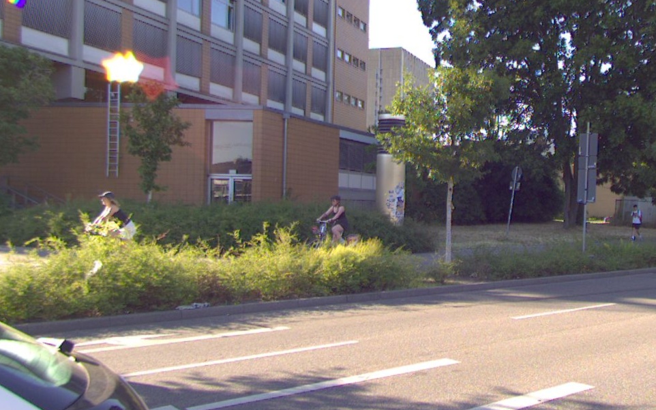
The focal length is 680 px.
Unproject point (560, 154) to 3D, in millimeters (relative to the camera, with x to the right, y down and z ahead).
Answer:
(11666, -2448, 32756)

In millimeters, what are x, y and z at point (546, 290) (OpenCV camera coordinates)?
(4407, 1665, 13221)

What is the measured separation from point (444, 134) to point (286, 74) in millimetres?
39305

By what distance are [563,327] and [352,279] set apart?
169 inches

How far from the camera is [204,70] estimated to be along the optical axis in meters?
43.6

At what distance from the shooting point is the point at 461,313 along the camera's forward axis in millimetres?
10106

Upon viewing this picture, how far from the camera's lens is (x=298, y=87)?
54.5 meters

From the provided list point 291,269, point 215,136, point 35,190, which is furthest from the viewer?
point 35,190

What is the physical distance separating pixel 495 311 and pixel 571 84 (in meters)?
24.3

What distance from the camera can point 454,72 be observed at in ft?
45.4

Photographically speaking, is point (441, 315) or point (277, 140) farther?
point (277, 140)

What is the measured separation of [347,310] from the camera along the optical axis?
10.5m

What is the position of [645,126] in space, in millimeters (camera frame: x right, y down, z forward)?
(14926, -3556, 30351)

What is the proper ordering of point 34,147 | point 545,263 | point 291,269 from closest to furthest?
1. point 291,269
2. point 545,263
3. point 34,147

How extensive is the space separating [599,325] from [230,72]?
131ft

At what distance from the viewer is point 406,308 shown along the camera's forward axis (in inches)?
421

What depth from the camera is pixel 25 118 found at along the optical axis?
30.9 m

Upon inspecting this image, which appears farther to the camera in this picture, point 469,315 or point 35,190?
point 35,190

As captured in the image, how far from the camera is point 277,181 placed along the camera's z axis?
92.2ft

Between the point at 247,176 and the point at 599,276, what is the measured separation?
1536cm

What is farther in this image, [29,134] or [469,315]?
[29,134]

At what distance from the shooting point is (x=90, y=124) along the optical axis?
29775 millimetres

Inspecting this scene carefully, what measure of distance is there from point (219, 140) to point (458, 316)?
2074cm
